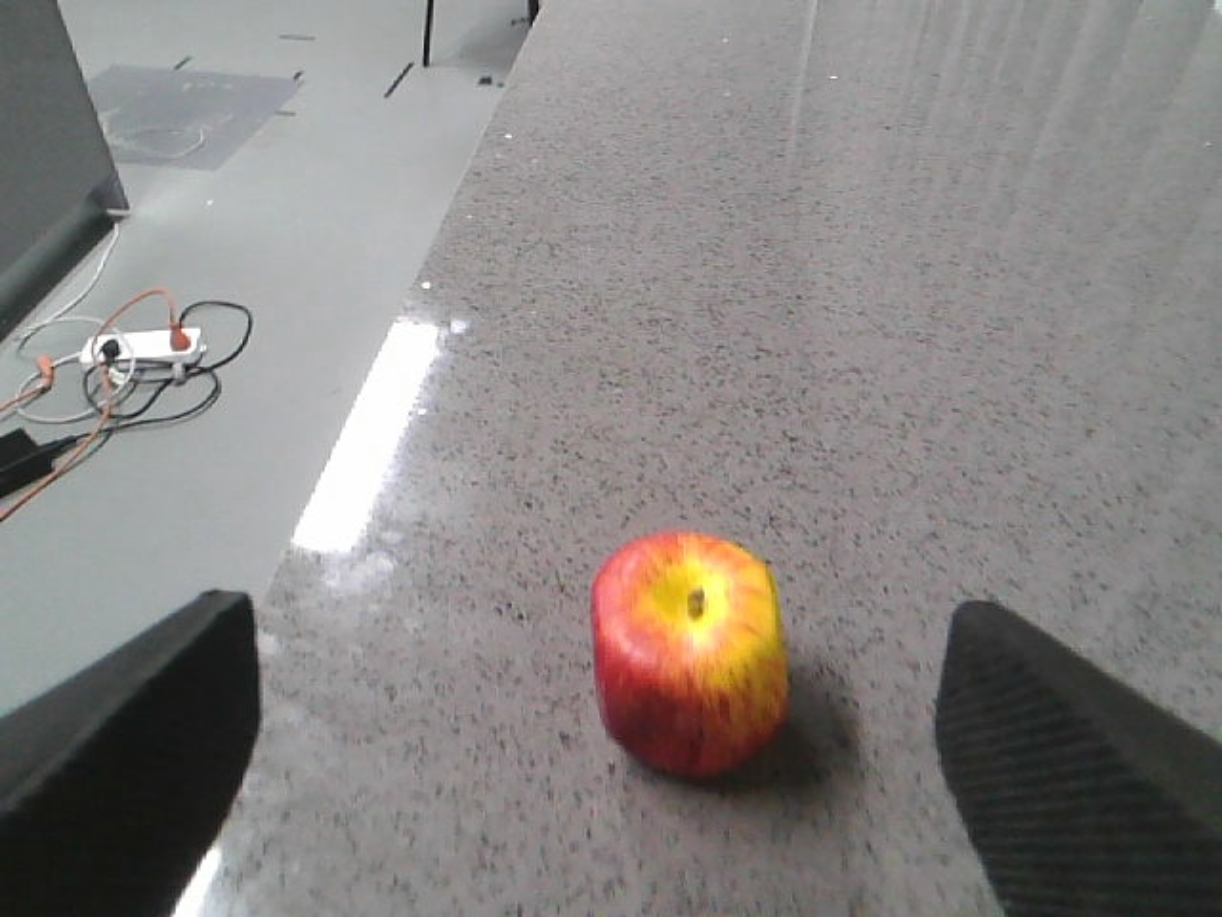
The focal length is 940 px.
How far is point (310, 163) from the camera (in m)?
2.52
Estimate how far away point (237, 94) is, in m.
2.84
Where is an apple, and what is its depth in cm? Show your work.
Location: (684, 612)
Edge pixels: (683, 531), (696, 777)
Size in the image = sqrt((696 - 683)^2 + (777 - 531)^2) = 246 px
Physical size ≈ 7.9 cm
Depth = focal length * physical size / size in the image = 940 * 7.9 / 246 = 30.2 cm
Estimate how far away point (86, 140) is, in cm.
211.9
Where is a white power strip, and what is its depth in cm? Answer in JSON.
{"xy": [149, 344], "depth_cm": 185.1}
